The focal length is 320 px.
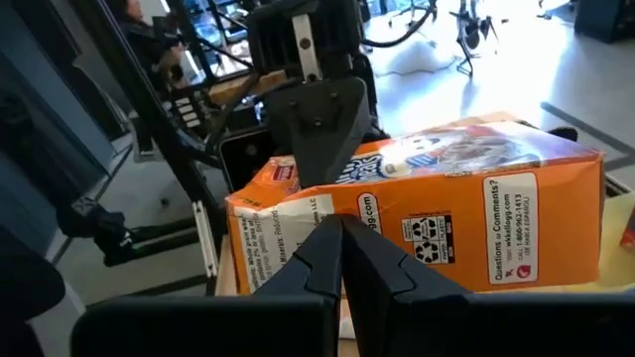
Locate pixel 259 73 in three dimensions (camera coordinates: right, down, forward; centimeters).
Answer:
(-3.3, -5.9, 18.6)

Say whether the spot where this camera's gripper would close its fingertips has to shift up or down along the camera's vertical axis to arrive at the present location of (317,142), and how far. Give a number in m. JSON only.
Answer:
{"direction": "up", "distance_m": 0.034}

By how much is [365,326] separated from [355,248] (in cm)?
1.9

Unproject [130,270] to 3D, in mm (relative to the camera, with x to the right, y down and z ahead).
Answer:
(-433, 217, 747)

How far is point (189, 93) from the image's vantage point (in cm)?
166.6

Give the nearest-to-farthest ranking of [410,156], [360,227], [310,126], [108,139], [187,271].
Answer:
[360,227], [410,156], [310,126], [187,271], [108,139]

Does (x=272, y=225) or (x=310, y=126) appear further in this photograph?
(x=310, y=126)

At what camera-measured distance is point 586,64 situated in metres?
2.502

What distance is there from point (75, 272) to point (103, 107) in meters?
1.901

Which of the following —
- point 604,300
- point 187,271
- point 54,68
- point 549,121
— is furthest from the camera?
point 54,68

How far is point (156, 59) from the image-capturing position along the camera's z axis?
1.628 m

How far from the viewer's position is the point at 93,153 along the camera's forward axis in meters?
2.983

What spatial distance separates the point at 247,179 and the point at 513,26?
13.624 feet

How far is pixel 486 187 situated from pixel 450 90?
2981 mm

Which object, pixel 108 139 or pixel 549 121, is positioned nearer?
pixel 549 121

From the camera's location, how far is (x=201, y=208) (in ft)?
2.177

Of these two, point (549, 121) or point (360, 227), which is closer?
point (360, 227)

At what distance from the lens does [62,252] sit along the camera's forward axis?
7.097 feet

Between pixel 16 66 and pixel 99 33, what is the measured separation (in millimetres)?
2797

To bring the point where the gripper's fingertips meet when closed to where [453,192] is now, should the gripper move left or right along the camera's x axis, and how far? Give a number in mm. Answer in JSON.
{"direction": "right", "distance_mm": 32}

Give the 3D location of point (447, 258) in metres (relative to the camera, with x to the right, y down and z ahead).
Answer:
(0.042, 0.026, 0.103)

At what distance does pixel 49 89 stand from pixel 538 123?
3730 millimetres

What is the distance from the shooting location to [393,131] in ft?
8.193

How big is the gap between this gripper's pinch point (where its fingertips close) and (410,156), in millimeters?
39

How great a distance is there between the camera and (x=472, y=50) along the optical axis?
117.12 inches

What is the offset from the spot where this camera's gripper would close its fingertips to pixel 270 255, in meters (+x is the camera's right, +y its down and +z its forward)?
(-0.026, 0.008, 0.001)

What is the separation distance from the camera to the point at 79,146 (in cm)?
282.1
